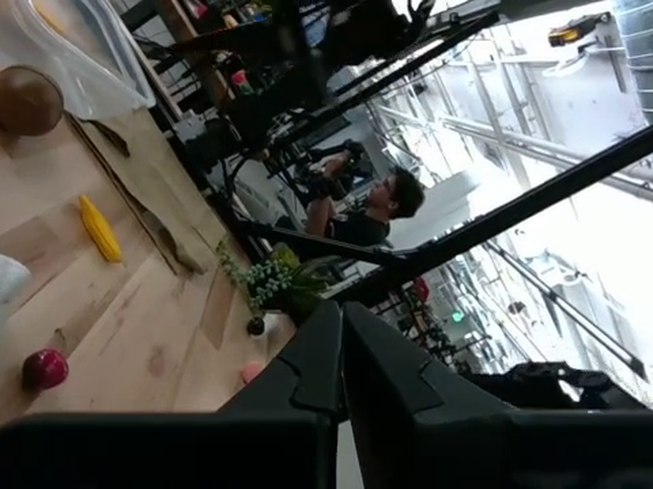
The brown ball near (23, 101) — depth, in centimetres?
33.1 cm from the camera.
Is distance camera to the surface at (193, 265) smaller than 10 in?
No
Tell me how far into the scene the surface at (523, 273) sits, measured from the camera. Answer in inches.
About 177.8 in from the camera.
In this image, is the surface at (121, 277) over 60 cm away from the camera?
No
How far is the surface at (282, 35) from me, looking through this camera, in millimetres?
About 309 mm.
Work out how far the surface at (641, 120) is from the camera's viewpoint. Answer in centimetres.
Close to 300.3 cm.
